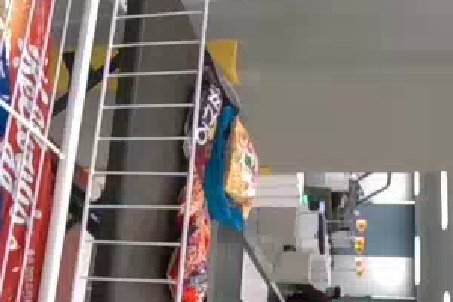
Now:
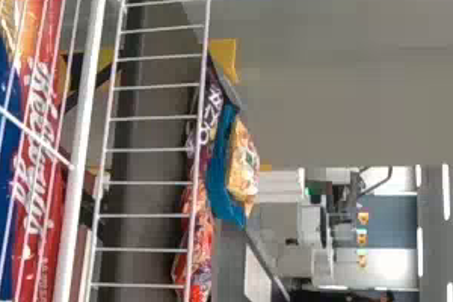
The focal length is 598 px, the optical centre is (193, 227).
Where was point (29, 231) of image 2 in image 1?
[15, 221]
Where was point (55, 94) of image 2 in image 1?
[45, 78]
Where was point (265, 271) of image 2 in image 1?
[261, 276]
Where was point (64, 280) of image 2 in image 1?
[51, 274]
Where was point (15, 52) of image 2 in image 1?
[4, 31]
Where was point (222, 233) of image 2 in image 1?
[220, 237]
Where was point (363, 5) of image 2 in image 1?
[365, 8]
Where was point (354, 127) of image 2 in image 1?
[354, 132]
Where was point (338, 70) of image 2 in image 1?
[340, 73]
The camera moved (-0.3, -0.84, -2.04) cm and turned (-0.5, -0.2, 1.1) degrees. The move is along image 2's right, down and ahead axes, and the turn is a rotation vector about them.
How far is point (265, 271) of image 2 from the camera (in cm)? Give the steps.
Match in image 1: (261, 276)
Lens distortion: small
Without the rotation = (261, 276) rotated by (0.5, 0.2, -1.1) degrees = (264, 269)
Parallax in y = 269 - 271 = -2 px, too small to triangulate
Depth by eye ≈ 706.5 cm
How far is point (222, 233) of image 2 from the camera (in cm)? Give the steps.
Match in image 1: (220, 237)
Lens distortion: small
Without the rotation = (220, 237) rotated by (0.5, 0.2, -1.1) degrees = (222, 231)
Parallax in y = 231 - 233 = -2 px, too small to triangulate
Depth by eye ≈ 518.7 cm
